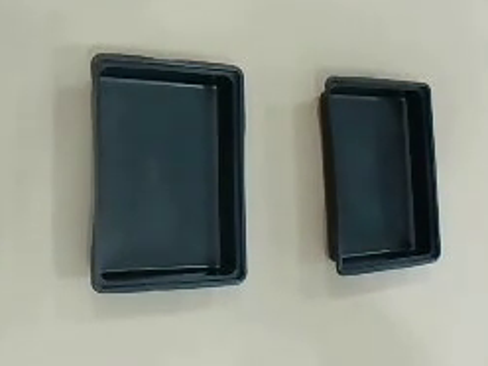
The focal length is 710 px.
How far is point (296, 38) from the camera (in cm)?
67.5
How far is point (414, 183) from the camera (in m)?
0.737
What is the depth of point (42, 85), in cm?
55.5
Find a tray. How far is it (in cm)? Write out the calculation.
Pixel: (168, 119)
Edges: (168, 61), (168, 288)
Apparent size = 288 - 61 = 227 px
Actual size ≈ 18.8 cm
Depth = focal length · actual size / apparent size = 710 · 18.8 / 227 = 58.8 cm
